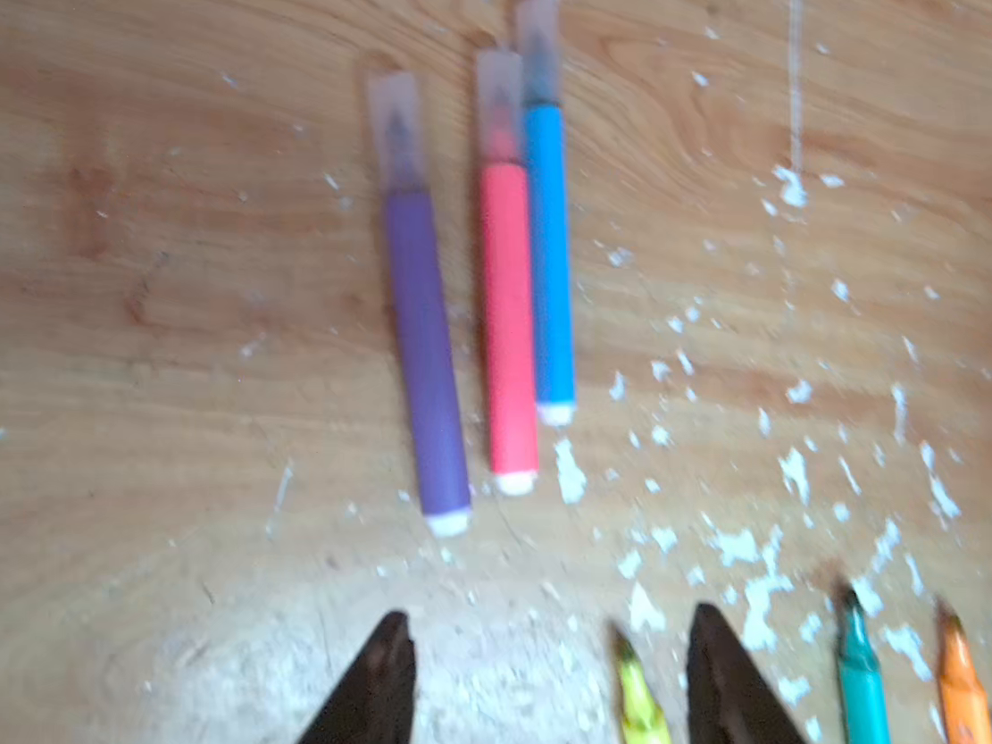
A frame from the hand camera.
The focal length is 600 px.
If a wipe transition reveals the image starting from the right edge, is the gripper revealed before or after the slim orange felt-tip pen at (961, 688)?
after
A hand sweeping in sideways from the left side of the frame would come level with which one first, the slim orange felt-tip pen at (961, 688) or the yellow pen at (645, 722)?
the yellow pen
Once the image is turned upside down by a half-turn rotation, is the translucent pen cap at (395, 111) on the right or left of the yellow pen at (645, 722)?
right
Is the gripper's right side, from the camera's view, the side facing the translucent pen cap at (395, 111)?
no
